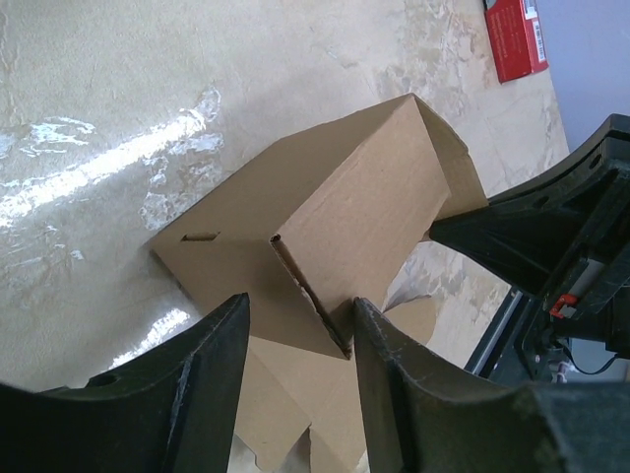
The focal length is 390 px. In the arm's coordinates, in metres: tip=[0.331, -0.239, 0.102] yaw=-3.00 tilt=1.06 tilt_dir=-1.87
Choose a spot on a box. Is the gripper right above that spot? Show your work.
Box: pixel (513, 22)
Where the gripper would land: (300, 303)
Offset right in the image ≈ 0.334 m
Offset up in the image ≈ 0.287 m
Image right, in the arm's axes = (cos(yaw), sin(yaw)) = (cos(-3.00), sin(-3.00)) = (-0.990, -0.141)
Image up, in the arm's axes = (-sin(yaw), cos(yaw)) = (0.141, -0.990)
Move = offset right · image right + offset up · image up = 0.334 · (-0.990, -0.141) + 0.287 · (0.141, -0.990) = (-0.290, -0.331) m
New position = tip + move = (0.331, -0.239) + (-0.290, -0.331) = (0.041, -0.570) m
Distance to move = √((-0.290)² + (-0.331)²) = 0.440 m
Lined up (within 0.02 m)? 0.440 ≥ 0.02, so no
